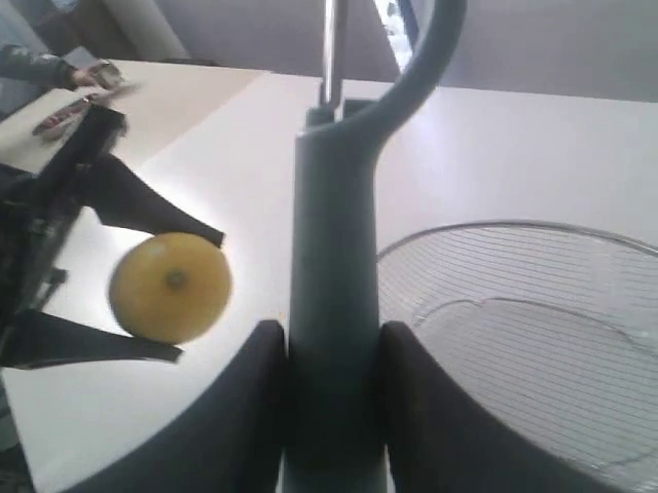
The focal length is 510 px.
Would a 1 inch slot accommodate the lemon widthwise? Answer: no
